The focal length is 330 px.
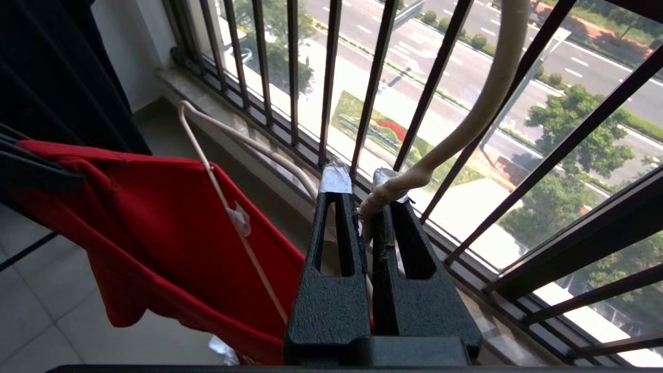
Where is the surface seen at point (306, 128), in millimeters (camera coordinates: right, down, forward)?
(-108, -224, 1200)

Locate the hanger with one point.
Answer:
[487,93]

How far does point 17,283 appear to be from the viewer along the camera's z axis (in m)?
1.201

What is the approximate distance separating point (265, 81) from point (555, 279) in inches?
40.63

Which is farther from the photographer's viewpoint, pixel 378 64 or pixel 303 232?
pixel 303 232

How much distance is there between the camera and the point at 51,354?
1.092 m

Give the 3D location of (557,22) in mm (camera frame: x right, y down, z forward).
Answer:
(317, -245, 484)

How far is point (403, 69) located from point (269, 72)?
56.4cm

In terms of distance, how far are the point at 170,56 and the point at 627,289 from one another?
163.3 cm

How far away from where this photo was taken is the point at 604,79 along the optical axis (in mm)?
502

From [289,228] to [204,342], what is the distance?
0.509 metres

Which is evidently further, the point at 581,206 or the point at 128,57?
the point at 128,57

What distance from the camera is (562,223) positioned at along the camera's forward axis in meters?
0.739

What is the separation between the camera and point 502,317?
0.945 m

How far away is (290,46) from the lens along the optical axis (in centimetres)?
94.3

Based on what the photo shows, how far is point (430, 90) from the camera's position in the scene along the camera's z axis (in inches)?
27.60

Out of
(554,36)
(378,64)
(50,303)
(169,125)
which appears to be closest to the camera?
(554,36)

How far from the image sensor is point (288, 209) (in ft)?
4.732
